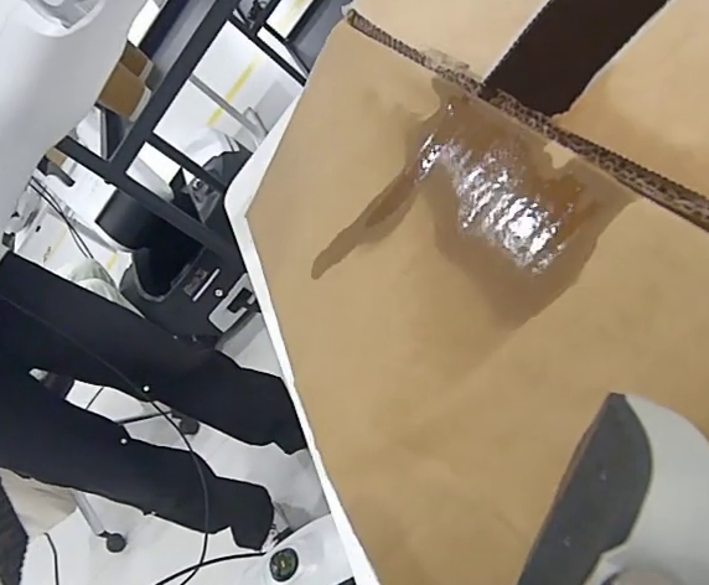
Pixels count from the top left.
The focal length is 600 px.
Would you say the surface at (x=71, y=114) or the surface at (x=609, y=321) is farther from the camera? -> the surface at (x=71, y=114)
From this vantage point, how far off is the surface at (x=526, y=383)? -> 153 millimetres
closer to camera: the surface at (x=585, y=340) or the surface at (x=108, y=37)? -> the surface at (x=585, y=340)
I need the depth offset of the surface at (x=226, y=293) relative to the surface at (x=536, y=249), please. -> 1619 millimetres
